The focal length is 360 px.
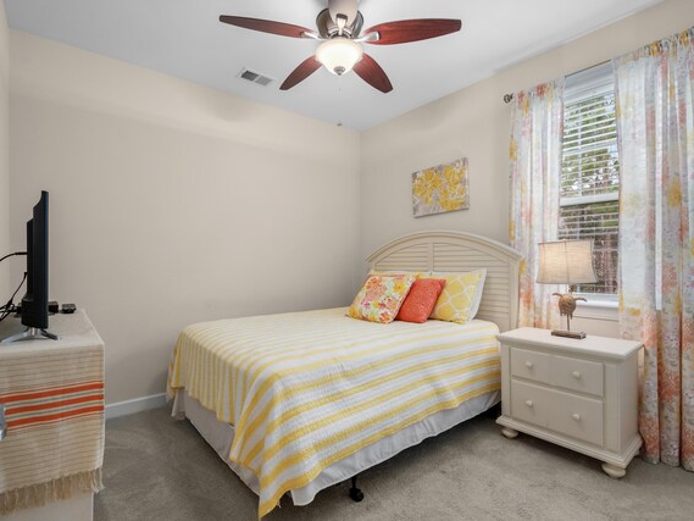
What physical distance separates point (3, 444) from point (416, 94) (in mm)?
3665

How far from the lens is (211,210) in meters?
3.26

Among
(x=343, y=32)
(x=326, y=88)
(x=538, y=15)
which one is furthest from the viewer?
(x=326, y=88)

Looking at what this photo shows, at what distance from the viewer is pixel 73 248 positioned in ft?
8.54

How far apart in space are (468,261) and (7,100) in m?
3.60

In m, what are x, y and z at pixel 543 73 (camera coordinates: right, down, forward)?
(1.49, -1.42, 2.84)

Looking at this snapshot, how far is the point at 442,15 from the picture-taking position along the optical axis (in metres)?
2.39

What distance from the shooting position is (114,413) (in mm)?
2725

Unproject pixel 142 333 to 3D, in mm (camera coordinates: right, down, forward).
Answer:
(-1662, 594, 2883)

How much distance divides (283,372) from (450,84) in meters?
2.95

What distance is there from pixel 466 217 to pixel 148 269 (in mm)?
2795

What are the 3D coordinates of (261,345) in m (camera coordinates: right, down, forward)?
(-0.47, 0.47, 1.99)

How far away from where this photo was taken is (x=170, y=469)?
204 cm

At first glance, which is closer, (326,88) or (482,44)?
(482,44)

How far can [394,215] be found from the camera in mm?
4063

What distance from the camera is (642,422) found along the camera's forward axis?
2234 millimetres

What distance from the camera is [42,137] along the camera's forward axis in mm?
2496

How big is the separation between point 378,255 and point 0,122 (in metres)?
3.20

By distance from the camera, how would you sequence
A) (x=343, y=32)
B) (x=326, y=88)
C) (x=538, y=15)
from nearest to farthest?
(x=343, y=32) → (x=538, y=15) → (x=326, y=88)

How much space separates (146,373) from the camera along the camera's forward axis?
2894 millimetres

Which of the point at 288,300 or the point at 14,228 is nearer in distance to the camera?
the point at 14,228

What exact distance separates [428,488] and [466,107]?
3026mm
